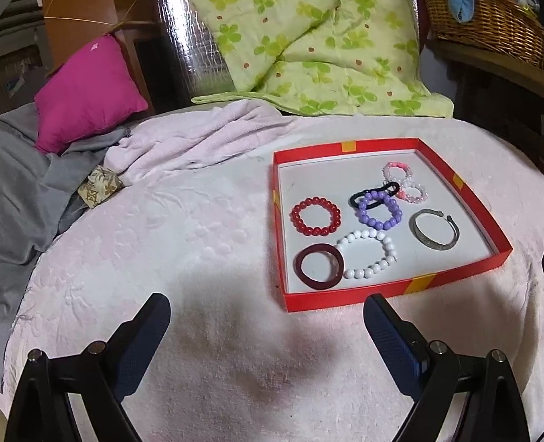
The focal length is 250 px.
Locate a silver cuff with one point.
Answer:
(434, 228)

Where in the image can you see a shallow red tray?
(398, 288)

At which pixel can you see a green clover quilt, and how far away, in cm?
[306, 33], 67.0 cm

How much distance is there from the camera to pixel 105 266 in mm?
296

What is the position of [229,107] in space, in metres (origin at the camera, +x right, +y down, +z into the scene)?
(-0.096, -0.260, 0.515)

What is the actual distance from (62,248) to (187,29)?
0.897 meters

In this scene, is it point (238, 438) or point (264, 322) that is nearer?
point (238, 438)

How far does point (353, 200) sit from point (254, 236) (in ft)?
0.433

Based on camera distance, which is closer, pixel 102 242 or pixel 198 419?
pixel 198 419

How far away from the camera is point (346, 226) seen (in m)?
0.277

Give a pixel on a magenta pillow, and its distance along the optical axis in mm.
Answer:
[88,93], 498 mm

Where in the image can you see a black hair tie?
(361, 196)

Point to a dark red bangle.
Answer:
[319,268]

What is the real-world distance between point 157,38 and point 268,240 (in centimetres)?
98.5

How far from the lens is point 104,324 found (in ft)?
0.730

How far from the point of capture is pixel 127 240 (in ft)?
1.089

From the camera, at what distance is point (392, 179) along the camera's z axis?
0.326m

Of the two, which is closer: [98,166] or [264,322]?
[264,322]

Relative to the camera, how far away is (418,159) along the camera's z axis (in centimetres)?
36.2

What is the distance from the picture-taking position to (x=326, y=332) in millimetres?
195

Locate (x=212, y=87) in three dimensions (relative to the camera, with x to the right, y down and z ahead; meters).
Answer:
(-0.233, -0.539, 0.866)

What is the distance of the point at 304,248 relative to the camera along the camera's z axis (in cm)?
26.3

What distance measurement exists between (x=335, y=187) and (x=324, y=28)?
72.0cm
